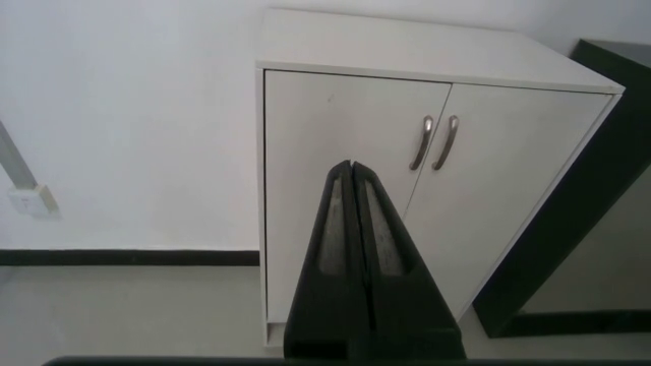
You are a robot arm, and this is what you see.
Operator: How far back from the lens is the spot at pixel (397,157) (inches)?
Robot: Estimated at 17.8 in.
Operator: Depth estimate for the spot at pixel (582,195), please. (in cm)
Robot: I'd say 62.1 cm.
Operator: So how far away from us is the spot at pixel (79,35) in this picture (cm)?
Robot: Maybe 56.2 cm.
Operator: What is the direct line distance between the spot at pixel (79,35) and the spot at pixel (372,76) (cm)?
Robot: My estimate is 52.3 cm.
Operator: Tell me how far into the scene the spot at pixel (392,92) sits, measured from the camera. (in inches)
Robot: Somewhere near 15.4 in.
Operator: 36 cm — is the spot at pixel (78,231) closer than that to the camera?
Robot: No
